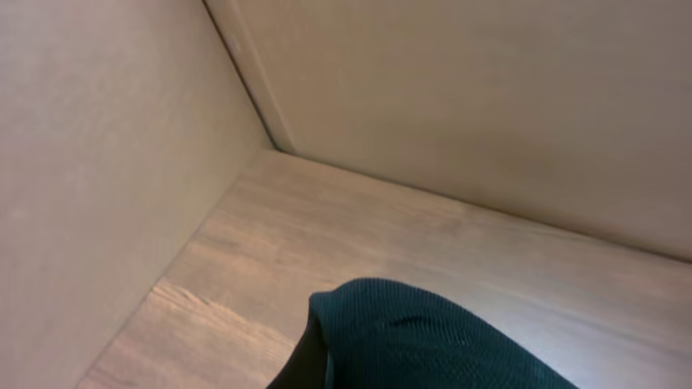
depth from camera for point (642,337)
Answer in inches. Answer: 21.1
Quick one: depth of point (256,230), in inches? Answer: 28.7
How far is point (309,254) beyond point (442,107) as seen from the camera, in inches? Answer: 6.0
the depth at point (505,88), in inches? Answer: 18.0
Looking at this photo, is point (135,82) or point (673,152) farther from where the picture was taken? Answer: point (135,82)
